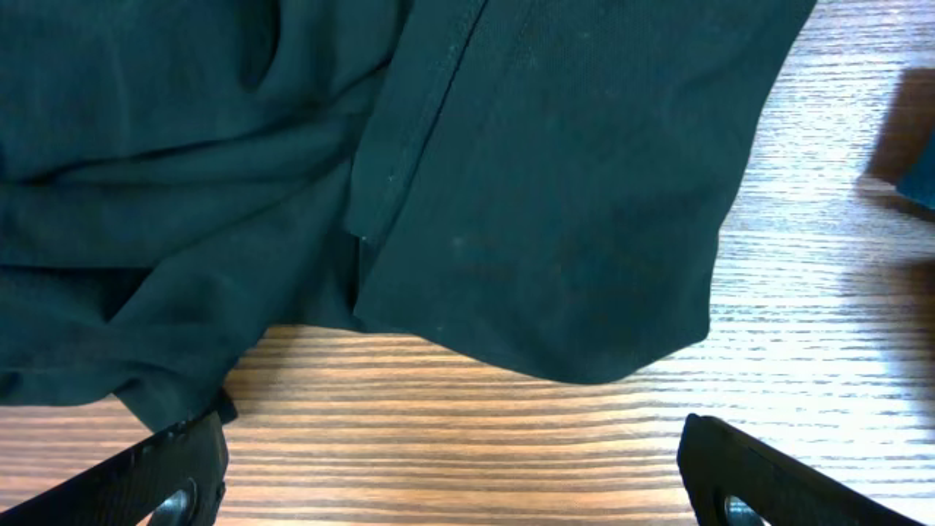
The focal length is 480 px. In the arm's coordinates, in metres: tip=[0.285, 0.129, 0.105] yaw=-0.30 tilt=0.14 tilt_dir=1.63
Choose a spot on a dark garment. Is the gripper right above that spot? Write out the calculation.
Dark garment: at (433, 168)
Where the gripper would land: (475, 286)
Offset right in the image: about -0.016 m
Offset up in the image: about 0.043 m
Image right, in the arm's axes = (cos(yaw), sin(yaw)) = (cos(-0.30), sin(-0.30)) = (0.955, -0.296)
Image up, in the arm's axes = (-sin(yaw), cos(yaw)) = (0.296, 0.955)
Move = offset right * image right + offset up * image up = -0.016 * (0.955, -0.296) + 0.043 * (0.296, 0.955) = (-0.003, 0.046) m
New position = tip + move = (0.285, 0.129) + (-0.003, 0.046) = (0.282, 0.175) m
Length of the move = sqrt((-0.003)^2 + 0.046^2) = 0.046 m
Lined up (within 0.02 m)? 0.046 >= 0.02, so no
